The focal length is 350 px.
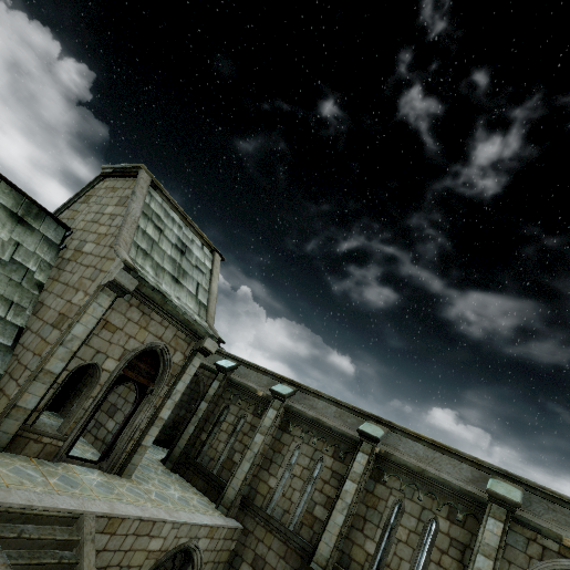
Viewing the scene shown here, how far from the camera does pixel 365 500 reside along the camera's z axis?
10.6 metres

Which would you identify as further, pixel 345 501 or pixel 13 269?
pixel 345 501

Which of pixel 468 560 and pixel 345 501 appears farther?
pixel 345 501

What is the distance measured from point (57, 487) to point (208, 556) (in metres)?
5.63

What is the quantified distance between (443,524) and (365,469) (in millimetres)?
2407

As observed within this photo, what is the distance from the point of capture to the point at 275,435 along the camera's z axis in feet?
42.6

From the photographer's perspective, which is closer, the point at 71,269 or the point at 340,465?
the point at 71,269

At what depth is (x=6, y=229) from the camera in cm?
946

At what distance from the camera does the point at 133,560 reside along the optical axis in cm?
800

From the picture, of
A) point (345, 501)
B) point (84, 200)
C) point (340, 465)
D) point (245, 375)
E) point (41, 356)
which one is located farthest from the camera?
point (245, 375)

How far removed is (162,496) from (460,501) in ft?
28.3

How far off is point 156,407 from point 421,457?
8.27 meters

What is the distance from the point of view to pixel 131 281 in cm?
890

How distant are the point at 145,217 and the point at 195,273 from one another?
259 centimetres

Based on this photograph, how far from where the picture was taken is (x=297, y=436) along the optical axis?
1264 centimetres

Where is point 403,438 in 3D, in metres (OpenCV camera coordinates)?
(3.78, 4.96, 11.11)

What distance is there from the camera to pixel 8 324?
8.75 metres

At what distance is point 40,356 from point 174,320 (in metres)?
3.46

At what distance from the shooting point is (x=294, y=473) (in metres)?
11.9

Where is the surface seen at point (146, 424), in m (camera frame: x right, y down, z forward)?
(-4.21, 4.26, 10.40)

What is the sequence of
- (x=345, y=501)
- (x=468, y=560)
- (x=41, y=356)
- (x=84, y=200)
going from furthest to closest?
(x=84, y=200) → (x=345, y=501) → (x=468, y=560) → (x=41, y=356)

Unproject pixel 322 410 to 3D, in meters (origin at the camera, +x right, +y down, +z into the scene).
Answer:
(1.37, 4.63, 12.74)

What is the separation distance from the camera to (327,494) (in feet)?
36.5
